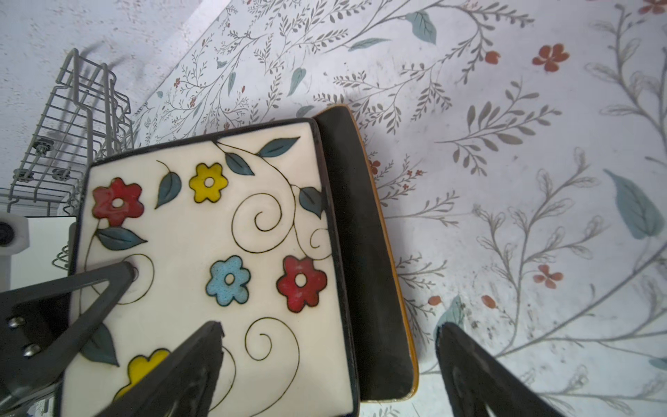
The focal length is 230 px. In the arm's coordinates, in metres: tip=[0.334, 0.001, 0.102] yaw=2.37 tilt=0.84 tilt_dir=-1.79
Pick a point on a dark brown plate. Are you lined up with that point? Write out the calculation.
Dark brown plate: at (364, 235)
Spot straight below the gripper: (384, 304)
Offset right in the image ≈ -0.011 m
Offset up in the image ≈ 0.045 m
Image right, in the arm's axes = (cos(yaw), sin(yaw)) = (cos(2.37), sin(2.37)) = (-0.717, 0.697)
Image up, in the arm's axes = (-sin(yaw), cos(yaw)) = (-0.697, -0.717)
Move = offset right × image right + offset up × image up = -0.011 × (-0.717, 0.697) + 0.045 × (-0.697, -0.717) = (-0.023, -0.040) m
Goal = tip + move = (0.334, 0.001) + (-0.023, -0.040) = (0.311, -0.039) m
Distance to move = √((-0.023)² + (-0.040)²) = 0.046 m
Lined up (within 0.02 m)? 0.046 ≥ 0.02, so no
